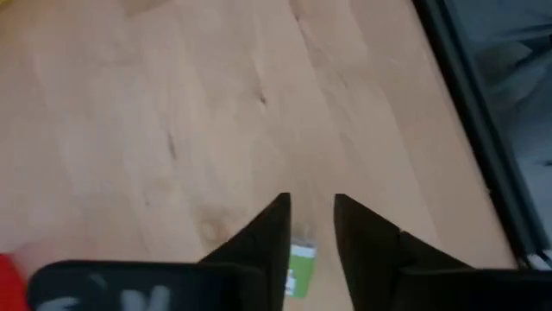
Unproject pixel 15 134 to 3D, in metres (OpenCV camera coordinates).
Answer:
(-0.235, -0.022, 0.248)

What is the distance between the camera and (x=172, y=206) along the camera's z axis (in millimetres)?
236

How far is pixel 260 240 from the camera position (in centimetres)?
6.7

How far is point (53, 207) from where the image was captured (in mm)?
242

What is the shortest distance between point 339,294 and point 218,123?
0.564 feet

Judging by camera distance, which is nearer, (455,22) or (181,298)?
(181,298)

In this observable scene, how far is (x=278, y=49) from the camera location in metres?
0.238

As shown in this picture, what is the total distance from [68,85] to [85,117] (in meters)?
0.033

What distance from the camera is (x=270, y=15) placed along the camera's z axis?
0.239 m

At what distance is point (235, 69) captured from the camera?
23.9 centimetres

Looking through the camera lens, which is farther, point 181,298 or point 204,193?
point 204,193

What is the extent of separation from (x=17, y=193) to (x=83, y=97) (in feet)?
0.336

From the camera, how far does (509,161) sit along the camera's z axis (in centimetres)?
22.0

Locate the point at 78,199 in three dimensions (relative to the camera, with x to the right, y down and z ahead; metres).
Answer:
(-0.174, 0.036, 0.241)

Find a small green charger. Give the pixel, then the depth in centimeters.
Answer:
(299, 267), 19.7 centimeters

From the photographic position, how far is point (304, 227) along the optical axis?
0.752 feet

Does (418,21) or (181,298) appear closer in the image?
(181,298)

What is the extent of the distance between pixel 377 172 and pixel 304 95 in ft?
0.288
